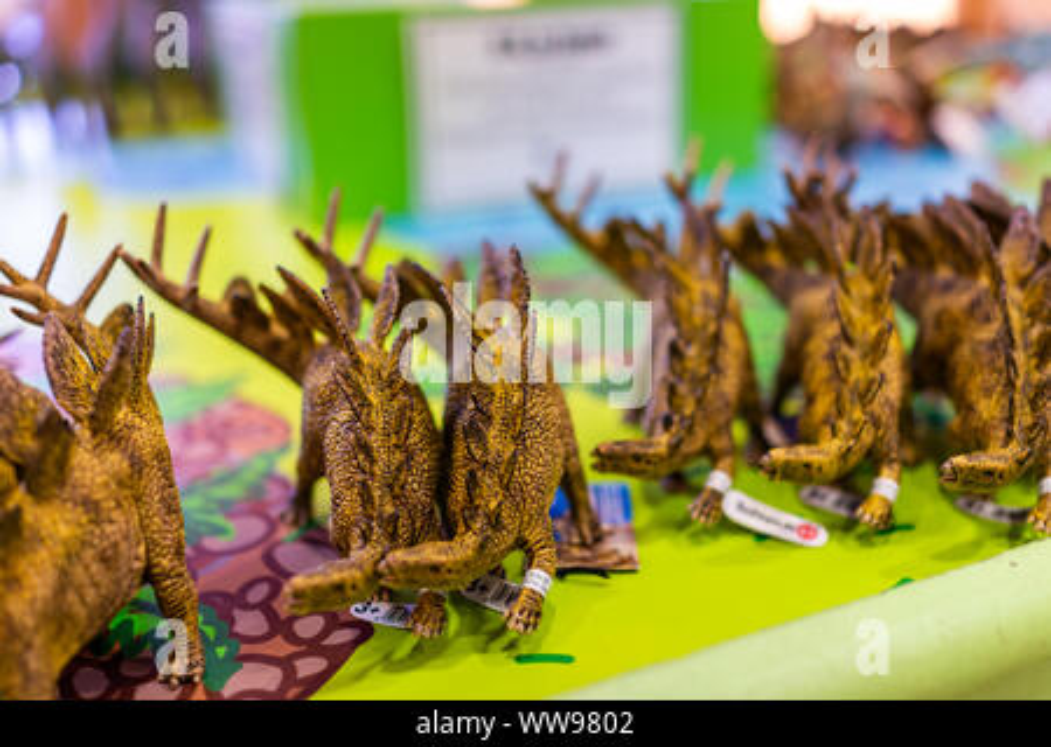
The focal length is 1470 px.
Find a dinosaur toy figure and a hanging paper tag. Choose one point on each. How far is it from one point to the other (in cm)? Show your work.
Dinosaur toy figure: at (337, 409), depth ≈ 35.5 cm
Hanging paper tag: at (771, 521), depth ≈ 39.2 cm
Gap in the image plane ≈ 11.5 cm
Depth gap = 39.2 - 35.5 = 3.7 cm
Straight-line distance = √(gap in the image plane² + depth gap²) = √(11.5² + 3.7²) = 12.1 cm
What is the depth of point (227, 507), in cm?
42.9
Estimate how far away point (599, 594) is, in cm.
37.0
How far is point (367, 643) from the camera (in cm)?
35.4
